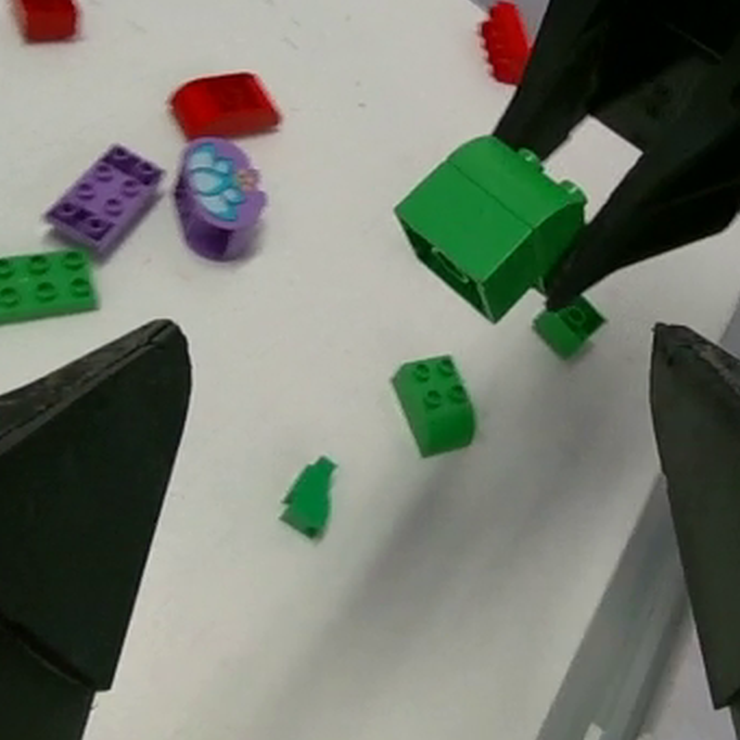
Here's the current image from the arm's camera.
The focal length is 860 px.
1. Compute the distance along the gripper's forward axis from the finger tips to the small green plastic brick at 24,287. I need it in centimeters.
15.9 centimeters.
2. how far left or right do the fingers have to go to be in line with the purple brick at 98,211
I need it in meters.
Left: 0.174 meters.
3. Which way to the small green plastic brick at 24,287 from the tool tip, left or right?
Left.
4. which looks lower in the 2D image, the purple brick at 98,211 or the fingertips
The fingertips.
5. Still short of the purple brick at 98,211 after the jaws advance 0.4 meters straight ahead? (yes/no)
No.
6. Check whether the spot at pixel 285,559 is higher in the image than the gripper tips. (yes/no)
No.
